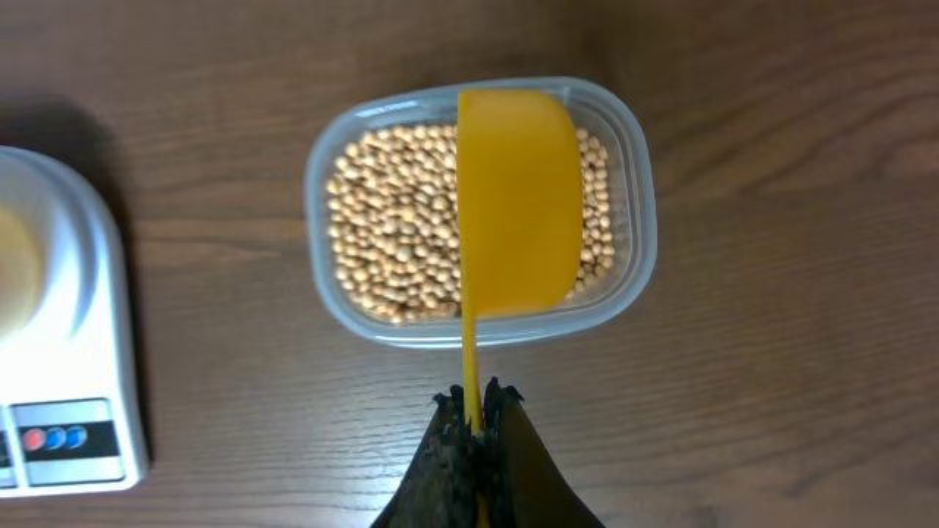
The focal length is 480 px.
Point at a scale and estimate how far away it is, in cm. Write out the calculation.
Pixel: (74, 448)
Edge pixels: (73, 172), (73, 492)
Apparent size = 492 - 172 = 320 px
Physical size ≈ 20.2 cm
Depth = focal length * physical size / apparent size = 480 * 20.2 / 320 = 30.3 cm
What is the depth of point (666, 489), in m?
0.28
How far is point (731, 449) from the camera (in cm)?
28.1
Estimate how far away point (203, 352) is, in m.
0.31
